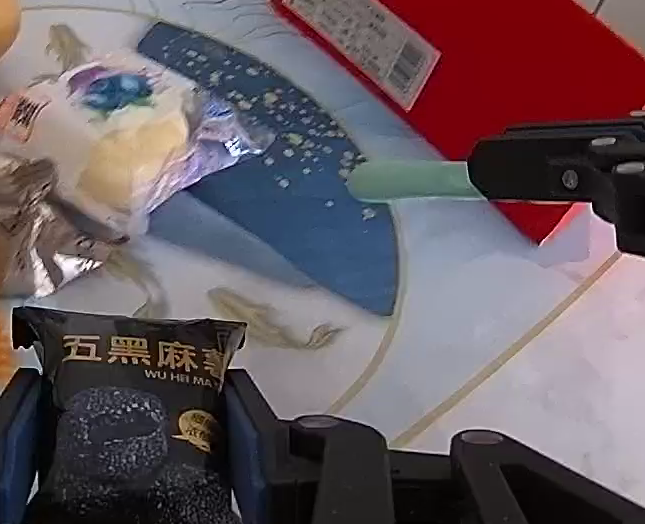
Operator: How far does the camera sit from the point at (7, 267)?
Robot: 8.0 in
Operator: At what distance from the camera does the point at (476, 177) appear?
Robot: 8.6 in
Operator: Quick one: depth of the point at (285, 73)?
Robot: 14.6 in
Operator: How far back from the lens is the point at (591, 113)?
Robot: 12.1 in
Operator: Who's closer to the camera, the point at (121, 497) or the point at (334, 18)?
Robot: the point at (121, 497)
